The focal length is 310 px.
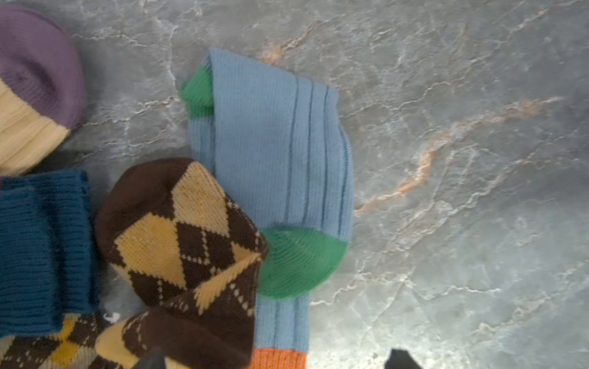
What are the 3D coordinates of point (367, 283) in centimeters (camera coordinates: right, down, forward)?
(4.2, 5.6, 19.0)

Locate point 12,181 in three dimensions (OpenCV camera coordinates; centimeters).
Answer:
(-14.4, -0.1, 14.8)

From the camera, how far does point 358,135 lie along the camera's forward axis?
0.652 ft

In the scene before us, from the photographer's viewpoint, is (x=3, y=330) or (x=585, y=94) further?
(x=585, y=94)

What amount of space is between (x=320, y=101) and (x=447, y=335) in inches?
5.84

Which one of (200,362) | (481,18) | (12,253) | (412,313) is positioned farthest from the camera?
(481,18)

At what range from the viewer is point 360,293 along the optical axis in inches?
7.45

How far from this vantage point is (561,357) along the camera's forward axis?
200 mm

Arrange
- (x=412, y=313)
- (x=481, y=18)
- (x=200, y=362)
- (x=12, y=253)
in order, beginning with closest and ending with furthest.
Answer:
1. (x=200, y=362)
2. (x=12, y=253)
3. (x=412, y=313)
4. (x=481, y=18)

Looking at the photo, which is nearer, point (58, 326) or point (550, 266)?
point (58, 326)

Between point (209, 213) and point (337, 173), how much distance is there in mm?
72

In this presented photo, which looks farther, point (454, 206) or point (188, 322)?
point (454, 206)

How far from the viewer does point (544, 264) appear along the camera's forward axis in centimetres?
20.5

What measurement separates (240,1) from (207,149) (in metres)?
0.091

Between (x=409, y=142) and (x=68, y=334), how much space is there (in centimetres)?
22.1

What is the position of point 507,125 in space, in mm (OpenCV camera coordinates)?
(133, -34, 211)

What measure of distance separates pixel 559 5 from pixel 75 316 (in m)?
0.348

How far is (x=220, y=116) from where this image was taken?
169 mm

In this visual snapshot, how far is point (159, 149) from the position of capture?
18.3 cm

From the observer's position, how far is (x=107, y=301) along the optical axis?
171 millimetres

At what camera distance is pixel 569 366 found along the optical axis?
20.0 cm

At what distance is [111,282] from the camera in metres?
0.172

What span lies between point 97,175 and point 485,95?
24.4 centimetres
